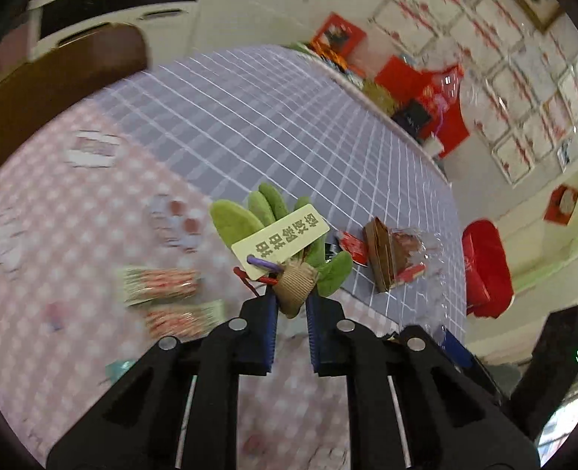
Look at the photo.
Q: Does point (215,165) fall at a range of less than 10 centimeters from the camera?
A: No
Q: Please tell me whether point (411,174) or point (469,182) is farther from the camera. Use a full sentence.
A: As for point (411,174) and point (469,182), the farther away is point (469,182).
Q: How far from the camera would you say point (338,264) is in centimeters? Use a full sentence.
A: Judging by eye, point (338,264) is 15 centimeters from the camera.
